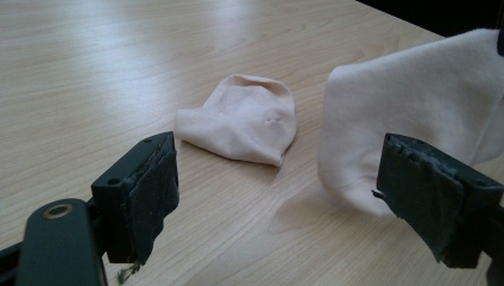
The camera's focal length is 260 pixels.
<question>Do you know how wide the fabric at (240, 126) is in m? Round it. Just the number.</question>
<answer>0.08</answer>
